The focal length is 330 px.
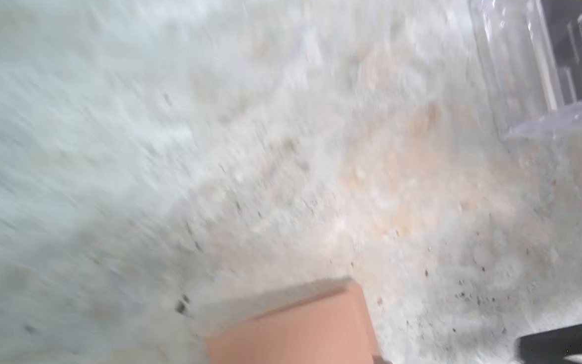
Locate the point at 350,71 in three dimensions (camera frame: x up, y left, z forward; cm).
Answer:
(6.0, -3.7, 20.5)

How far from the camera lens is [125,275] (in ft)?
0.495

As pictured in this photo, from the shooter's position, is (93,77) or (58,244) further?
(93,77)

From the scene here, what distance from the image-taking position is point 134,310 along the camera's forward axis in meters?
0.148

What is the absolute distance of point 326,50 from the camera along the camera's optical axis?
205 mm

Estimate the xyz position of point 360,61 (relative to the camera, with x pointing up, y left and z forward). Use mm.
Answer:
(67, -43, 208)

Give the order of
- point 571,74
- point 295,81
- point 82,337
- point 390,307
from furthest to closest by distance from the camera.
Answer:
point 571,74 > point 295,81 > point 390,307 > point 82,337

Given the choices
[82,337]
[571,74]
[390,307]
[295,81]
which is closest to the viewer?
[82,337]

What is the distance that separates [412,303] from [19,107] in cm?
19.7

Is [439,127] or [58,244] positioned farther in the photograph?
[439,127]

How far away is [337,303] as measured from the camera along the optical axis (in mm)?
155

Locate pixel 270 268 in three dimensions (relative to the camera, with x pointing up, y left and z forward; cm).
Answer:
(-4.0, 0.9, 16.3)

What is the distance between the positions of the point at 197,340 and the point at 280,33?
154 mm

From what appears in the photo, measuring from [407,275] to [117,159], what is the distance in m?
0.151

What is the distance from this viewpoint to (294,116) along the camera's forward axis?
0.188 metres

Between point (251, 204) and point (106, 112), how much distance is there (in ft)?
0.234

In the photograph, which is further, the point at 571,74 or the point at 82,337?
the point at 571,74

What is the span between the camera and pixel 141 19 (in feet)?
0.603

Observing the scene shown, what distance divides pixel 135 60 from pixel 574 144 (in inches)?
11.96

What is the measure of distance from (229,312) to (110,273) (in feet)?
0.164

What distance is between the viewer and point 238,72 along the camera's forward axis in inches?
7.39

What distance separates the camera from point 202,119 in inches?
6.96

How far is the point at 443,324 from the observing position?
0.174 metres
